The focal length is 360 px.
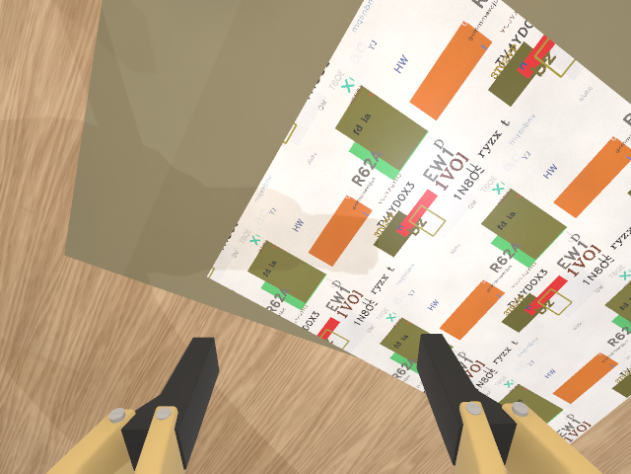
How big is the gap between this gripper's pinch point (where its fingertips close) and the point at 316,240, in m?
0.077

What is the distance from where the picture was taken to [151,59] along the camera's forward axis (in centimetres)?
18.3

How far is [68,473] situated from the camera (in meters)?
0.098

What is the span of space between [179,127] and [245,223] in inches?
2.51

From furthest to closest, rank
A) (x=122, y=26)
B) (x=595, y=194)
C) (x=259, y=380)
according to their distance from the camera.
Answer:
(x=259, y=380), (x=595, y=194), (x=122, y=26)

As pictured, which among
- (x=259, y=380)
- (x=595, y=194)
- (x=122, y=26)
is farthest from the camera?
(x=259, y=380)

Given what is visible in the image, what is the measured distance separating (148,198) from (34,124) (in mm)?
71

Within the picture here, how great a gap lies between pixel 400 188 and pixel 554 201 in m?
0.088

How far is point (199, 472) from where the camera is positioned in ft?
0.971

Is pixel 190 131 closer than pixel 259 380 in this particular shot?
Yes

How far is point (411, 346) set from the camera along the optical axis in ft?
0.795

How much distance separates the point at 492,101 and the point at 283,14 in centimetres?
11.5

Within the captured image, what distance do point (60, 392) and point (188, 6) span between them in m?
0.280

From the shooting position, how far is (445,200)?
20.5cm

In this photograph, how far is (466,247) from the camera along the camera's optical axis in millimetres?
215

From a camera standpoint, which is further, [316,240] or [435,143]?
[316,240]

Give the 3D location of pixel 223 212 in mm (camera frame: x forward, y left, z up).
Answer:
(212, 55, 14)

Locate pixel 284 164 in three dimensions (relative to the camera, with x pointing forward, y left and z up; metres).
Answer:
(0.200, 0.017, 0.041)

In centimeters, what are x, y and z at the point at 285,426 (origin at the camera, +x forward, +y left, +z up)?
(27.4, 2.3, -14.5)

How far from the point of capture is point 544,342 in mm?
238

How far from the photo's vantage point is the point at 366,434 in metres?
0.274

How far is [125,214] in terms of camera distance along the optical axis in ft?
0.702

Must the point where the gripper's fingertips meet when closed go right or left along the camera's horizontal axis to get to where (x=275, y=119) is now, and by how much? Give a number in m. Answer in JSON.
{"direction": "left", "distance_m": 0.022}

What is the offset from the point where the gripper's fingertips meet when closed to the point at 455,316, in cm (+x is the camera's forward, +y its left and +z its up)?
(7.6, -9.1, -0.1)

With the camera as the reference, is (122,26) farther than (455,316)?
No

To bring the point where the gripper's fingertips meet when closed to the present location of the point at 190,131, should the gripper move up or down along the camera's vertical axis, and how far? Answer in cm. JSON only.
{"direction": "up", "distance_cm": 10.9}

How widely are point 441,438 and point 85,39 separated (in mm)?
346
